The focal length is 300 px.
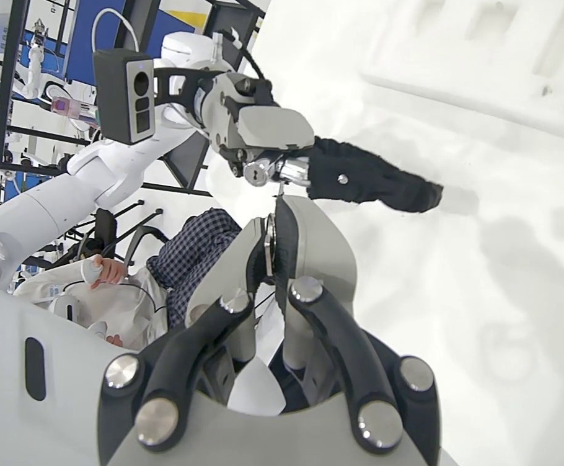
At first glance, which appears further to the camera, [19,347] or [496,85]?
[496,85]

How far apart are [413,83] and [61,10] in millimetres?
5570

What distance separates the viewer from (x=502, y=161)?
0.364 meters

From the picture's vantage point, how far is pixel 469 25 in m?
0.361

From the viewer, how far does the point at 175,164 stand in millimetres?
1476

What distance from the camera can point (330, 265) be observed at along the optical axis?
0.100 metres

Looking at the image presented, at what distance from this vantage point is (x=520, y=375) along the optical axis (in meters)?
0.347

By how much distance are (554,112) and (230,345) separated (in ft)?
1.359

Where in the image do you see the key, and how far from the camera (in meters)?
(270, 241), 0.120 meters

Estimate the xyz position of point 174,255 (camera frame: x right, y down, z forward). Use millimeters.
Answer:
(-386, 80, 1041)

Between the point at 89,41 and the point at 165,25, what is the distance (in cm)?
46.5

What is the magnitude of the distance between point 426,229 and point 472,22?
11.18 inches

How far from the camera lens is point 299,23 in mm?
615

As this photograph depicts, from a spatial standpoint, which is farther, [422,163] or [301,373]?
[422,163]

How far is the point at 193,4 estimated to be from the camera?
6.885ft

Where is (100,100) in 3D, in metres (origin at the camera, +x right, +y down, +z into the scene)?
(-0.141, -0.102, 0.218)

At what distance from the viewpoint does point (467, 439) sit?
0.384m

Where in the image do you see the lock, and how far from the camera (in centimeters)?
[273, 172], 22.4 centimeters

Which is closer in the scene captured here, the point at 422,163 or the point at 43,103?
the point at 422,163
